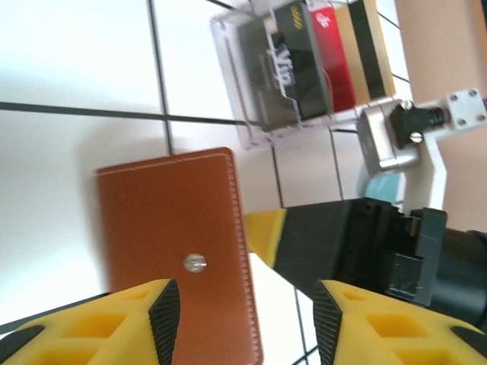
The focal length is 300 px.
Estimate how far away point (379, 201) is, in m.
0.162
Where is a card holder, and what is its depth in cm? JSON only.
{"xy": [171, 220], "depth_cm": 14.7}
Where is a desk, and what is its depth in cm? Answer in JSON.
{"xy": [69, 53], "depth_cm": 16.2}
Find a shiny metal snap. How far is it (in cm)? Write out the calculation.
Pixel: (195, 263)
Edge pixels: (183, 263), (206, 263)
Size in the image = 206 - 183 = 23 px
True size ≈ 1.1 cm
Distance from the camera = focal length * true size / size in the image = 300 * 1.1 / 23 = 14.3 cm
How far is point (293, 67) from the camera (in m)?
0.226
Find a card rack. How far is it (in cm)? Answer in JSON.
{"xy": [255, 125], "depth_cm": 24.4}
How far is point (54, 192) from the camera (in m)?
0.149
